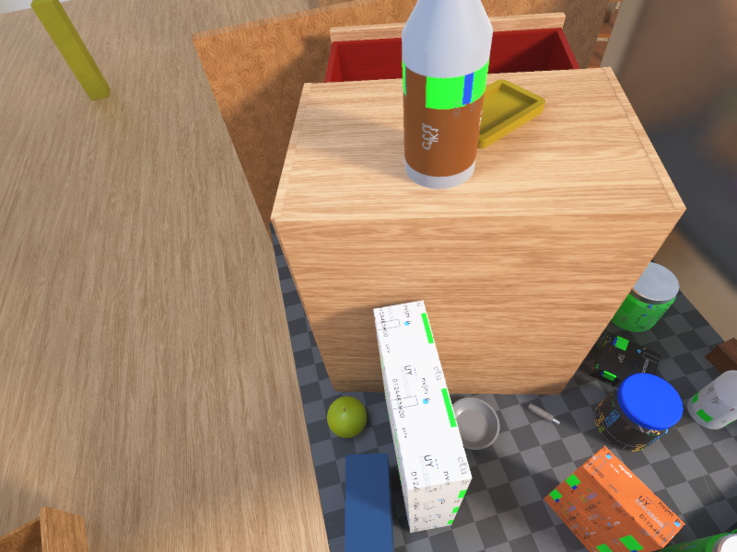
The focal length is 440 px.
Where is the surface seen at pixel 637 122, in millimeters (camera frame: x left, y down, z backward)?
(-276, -157, -455)

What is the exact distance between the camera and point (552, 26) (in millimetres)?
640

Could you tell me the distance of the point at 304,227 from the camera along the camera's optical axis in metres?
0.418

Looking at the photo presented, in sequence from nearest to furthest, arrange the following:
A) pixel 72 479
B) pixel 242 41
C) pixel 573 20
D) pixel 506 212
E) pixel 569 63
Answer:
1. pixel 506 212
2. pixel 569 63
3. pixel 242 41
4. pixel 573 20
5. pixel 72 479

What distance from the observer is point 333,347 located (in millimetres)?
610

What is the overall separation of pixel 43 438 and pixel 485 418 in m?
1.506

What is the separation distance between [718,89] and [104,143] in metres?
2.717

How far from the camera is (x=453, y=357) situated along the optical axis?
617 mm

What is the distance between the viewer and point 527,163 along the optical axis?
432mm

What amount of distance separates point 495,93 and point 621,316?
1.505ft

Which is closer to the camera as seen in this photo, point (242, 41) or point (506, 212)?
point (506, 212)

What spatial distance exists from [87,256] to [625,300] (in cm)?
206.2

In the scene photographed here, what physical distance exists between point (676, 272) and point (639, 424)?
1.431 feet

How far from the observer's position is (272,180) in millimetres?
905

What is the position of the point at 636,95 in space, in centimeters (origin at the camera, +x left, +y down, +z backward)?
(-51.5, -34.8, -85.3)

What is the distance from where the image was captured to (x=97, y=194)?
2197 millimetres

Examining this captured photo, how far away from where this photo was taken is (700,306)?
835 mm

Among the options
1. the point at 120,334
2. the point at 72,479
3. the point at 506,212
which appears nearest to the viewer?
the point at 506,212

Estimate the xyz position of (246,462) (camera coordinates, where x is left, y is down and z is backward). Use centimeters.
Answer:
(37.5, 57.3, -136.2)

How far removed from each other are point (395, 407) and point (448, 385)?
287mm

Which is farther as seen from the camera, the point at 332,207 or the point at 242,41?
the point at 242,41

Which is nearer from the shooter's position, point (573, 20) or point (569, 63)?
point (569, 63)

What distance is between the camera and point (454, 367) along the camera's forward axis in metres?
0.643
